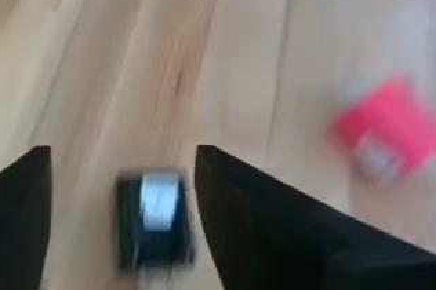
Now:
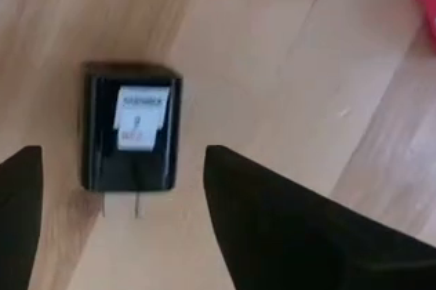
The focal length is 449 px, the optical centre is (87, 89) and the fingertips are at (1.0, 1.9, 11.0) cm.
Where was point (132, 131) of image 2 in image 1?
[154, 215]
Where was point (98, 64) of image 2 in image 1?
[126, 173]
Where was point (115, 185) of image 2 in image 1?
[146, 254]
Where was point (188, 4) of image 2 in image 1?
[181, 153]
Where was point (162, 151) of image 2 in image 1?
[179, 230]
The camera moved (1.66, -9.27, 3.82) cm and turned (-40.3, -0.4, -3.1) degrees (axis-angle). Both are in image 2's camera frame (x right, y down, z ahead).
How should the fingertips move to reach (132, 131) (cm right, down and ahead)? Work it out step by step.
In image 1: (154, 215)
Lens distortion: small
Without the rotation = (154, 215) rotated by (40.3, 0.4, 3.1) degrees = (163, -113)
Shift in y = -113 - 131 = -244 px
Pixels from centre = -113 - 89 = -202 px
Depth = (focal length * move down - pixels from centre * move ahead) / shift = (449 * (-9.27) - (-202) * 3.82) / (-244) = (-4162.23 - (-771.64)) / (-244) = -3390.59 / (-244) = 13.9 cm
Right of the camera = (x - centre x) * depth / focal length = (132 - 87) * 13.9 / 449 = 1.4 cm
Down from the camera = (y - centre y) * depth / focal length = (131 - 89) * 13.9 / 449 = 1.3 cm
Offset = (right, down, depth) - fingertips = (1.4, 1.3, 13.9) - (1.0, 1.9, 11.0) = (0.4, -0.6, 2.9) cm
Is that point where the fingertips would close? no
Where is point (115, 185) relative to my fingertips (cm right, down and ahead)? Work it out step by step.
In image 1: (146, 254)
Lens distortion: small
Without the rotation = (146, 254) rotated by (40.3, 0.4, 3.1) degrees = (149, -72)
Shift in y = -72 - 185 = -257 px
Pixels from centre = -72 - 89 = -161 px
Depth = (focal length * move down - pixels from centre * move ahead) / shift = (449 * (-9.27) - (-161) * 3.82) / (-257) = (-4162.23 - (-615.02)) / (-257) = -3547.21 / (-257) = 13.8 cm
Right of the camera = (x - centre x) * depth / focal length = (115 - 87) * 13.8 / 449 = 0.9 cm
Down from the camera = (y - centre y) * depth / focal length = (185 - 89) * 13.8 / 449 = 3.0 cm
Offset = (right, down, depth) - fingertips = (0.9, 3.0, 13.8) - (1.0, 1.9, 11.0) = (-0.1, 1.1, 2.8) cm
Is that point where the fingertips would close? no
